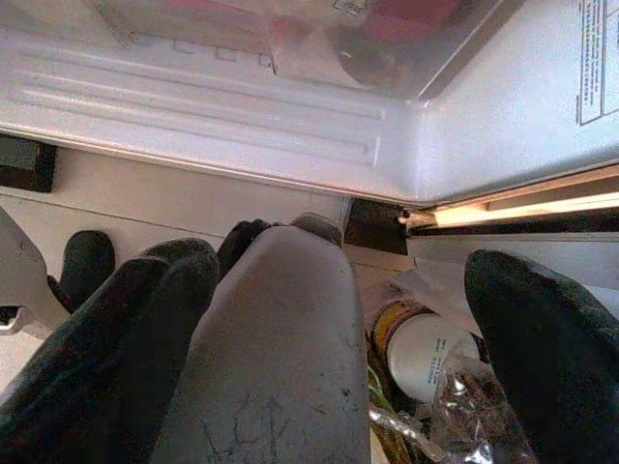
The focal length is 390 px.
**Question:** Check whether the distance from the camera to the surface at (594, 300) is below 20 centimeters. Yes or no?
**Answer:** yes

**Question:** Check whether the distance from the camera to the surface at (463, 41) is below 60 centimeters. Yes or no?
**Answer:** yes

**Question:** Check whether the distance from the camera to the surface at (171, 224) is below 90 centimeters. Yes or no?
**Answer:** yes

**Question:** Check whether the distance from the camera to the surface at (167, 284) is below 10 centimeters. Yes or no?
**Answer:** yes

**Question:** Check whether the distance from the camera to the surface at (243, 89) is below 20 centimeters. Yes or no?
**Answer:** no

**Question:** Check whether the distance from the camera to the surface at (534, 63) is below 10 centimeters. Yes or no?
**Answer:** no

